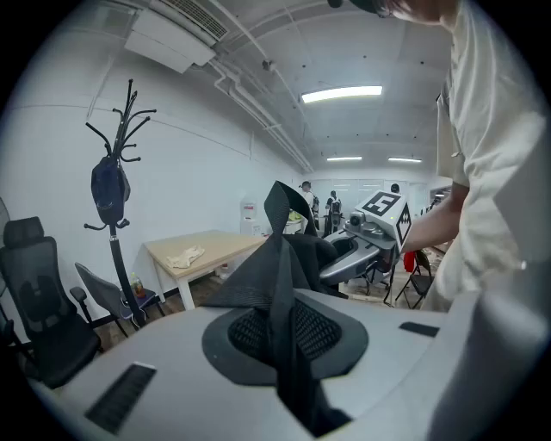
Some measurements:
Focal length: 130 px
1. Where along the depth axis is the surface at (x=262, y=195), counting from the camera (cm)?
315.4 cm
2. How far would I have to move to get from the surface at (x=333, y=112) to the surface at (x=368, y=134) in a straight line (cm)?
175.6 cm
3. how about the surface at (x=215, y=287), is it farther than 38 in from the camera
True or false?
true
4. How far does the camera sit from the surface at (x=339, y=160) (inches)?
202.5 in
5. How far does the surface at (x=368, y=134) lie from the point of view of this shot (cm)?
340.2 cm
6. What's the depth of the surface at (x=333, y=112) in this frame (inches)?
106.2 in
